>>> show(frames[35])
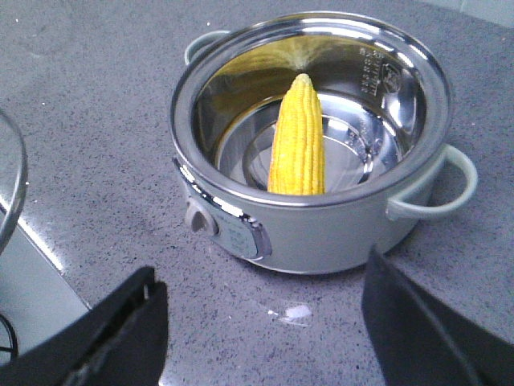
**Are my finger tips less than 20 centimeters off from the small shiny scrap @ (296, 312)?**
no

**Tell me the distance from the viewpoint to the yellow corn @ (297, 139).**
36.4 centimeters

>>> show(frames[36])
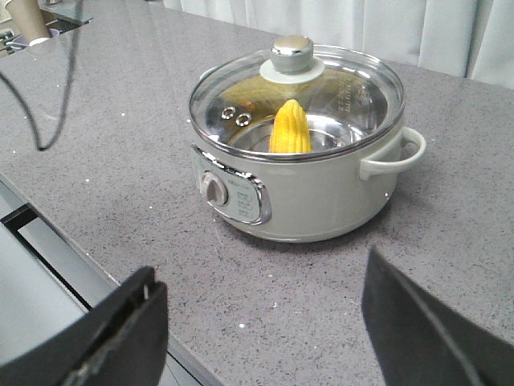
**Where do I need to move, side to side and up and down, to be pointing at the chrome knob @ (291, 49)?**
right 3.3 centimeters; up 5.7 centimeters

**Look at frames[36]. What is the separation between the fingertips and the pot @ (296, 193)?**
27.0 centimeters

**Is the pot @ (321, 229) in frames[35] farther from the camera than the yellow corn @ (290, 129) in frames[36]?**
no

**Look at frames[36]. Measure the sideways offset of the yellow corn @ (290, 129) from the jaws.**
right 3.7 centimeters

